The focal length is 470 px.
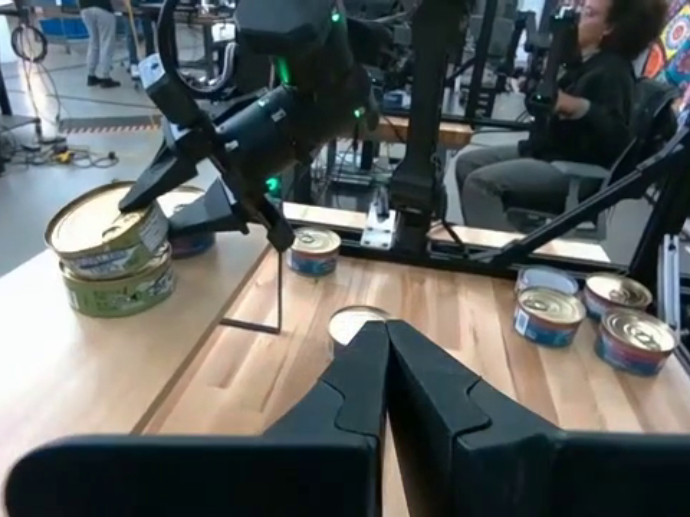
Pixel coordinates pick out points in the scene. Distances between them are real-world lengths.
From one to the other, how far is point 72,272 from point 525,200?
6.424ft

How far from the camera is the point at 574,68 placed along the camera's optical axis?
1.803 meters

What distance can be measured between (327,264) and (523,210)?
5.124ft

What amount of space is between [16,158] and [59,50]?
262.5cm

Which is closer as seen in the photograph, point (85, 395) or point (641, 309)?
point (85, 395)

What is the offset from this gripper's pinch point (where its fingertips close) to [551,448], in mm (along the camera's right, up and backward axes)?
(6, 5, 72)

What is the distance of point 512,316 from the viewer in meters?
0.659

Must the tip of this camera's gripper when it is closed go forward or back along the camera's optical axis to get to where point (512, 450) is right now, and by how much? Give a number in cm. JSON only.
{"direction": "back", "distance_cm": 6.5}

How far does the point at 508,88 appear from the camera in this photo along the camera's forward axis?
2.390 meters

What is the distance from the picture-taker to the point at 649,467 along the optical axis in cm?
3.5

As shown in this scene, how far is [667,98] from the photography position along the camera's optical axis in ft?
6.103

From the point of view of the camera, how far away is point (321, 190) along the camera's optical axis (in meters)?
2.545

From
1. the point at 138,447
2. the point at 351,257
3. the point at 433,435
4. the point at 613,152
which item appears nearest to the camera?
the point at 138,447

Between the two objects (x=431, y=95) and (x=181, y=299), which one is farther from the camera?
(x=431, y=95)

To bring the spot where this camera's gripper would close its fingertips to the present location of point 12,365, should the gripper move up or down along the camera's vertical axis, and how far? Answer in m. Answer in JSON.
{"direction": "down", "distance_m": 0.052}

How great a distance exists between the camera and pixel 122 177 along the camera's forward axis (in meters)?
3.108

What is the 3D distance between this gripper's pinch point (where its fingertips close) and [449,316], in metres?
0.561

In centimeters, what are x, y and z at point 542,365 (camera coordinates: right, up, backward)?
(24.5, -13.3, -57.3)

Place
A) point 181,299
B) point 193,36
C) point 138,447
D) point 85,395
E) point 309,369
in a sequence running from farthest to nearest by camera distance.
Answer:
point 193,36
point 309,369
point 181,299
point 85,395
point 138,447

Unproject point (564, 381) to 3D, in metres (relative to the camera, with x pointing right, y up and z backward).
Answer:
(0.261, -0.146, -0.549)

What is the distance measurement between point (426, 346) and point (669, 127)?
230.0 cm

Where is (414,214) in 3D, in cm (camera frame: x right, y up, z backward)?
(11.3, 7.1, -75.3)

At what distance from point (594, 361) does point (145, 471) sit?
2.137 feet

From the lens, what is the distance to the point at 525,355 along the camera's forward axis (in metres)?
0.587

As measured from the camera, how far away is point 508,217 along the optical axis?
203.7cm

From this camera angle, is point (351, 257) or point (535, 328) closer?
point (535, 328)

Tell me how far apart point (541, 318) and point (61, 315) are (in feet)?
1.740
